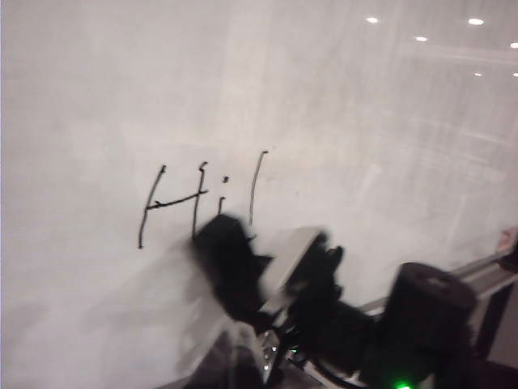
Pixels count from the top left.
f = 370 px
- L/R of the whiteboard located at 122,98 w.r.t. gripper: left
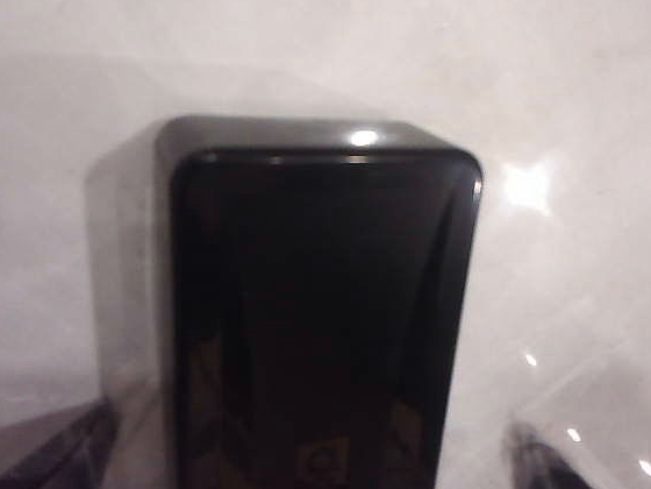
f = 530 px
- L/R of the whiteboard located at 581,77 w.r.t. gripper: right
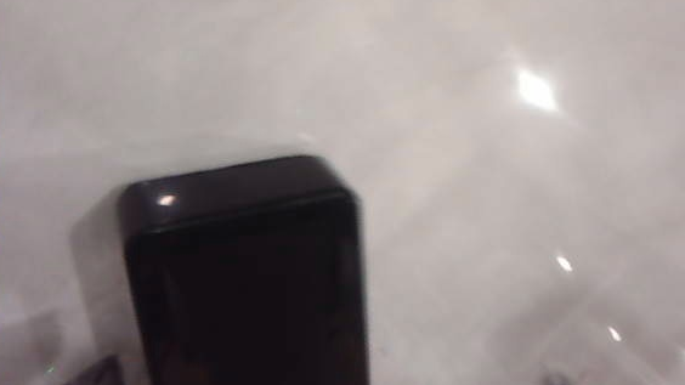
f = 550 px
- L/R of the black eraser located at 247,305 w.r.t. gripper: left
